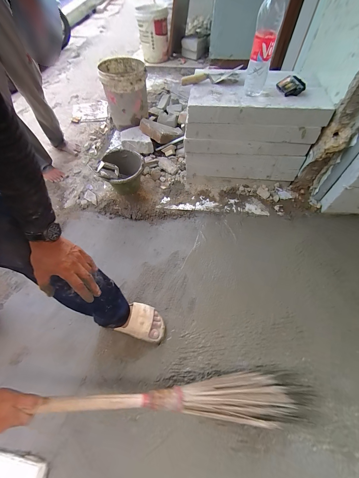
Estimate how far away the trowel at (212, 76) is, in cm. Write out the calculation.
Opposite edges: (181, 80), (237, 73)
Physical span ≈ 27.5 cm
Span in pixels = sqrt((237 - 181)^2 + (80 - 73)^2) = 56 px
Focal length ≈ 200 px
Distance = focal length * physical span / span in pixels = 200 * 27.5 / 56 = 98.2 cm
